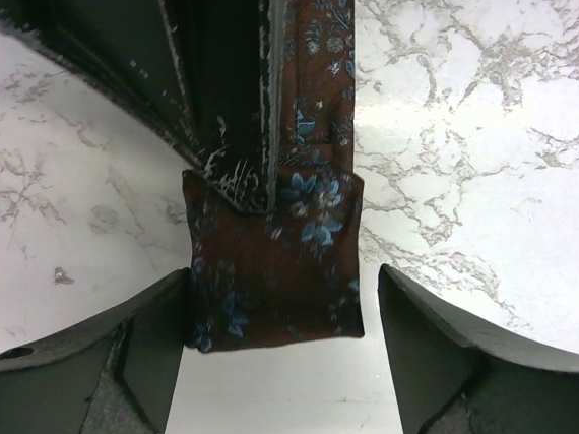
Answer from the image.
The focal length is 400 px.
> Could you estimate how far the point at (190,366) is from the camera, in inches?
The camera is 7 inches from the point at (190,366).
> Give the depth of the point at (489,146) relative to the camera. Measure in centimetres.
Roughly 17 centimetres from the viewpoint.
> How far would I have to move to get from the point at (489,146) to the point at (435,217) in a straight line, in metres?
Somewhere around 0.04 metres.
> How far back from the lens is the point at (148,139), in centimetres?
Approximately 17 centimetres.
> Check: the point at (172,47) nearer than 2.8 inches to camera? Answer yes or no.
No.
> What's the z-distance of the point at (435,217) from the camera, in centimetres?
About 17 centimetres.
